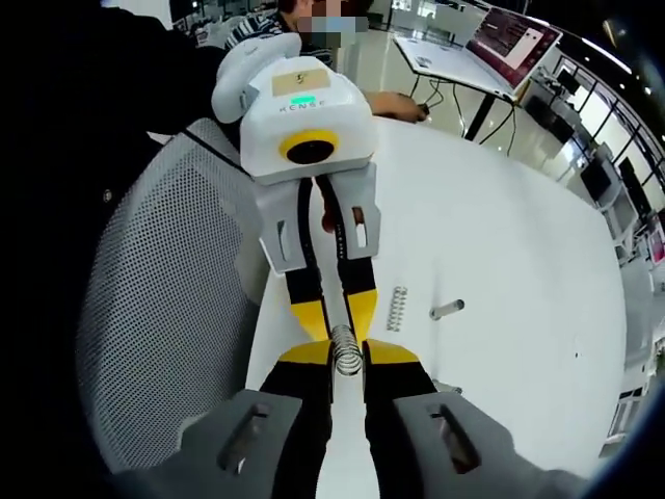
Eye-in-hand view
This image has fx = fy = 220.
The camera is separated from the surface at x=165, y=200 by 147 mm.
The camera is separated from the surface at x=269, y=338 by 225 mm.
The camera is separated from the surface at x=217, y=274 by 215 mm.
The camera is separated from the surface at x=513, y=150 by 1742 mm.
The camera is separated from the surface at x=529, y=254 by 294 mm.
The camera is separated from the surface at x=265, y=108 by 70 mm.
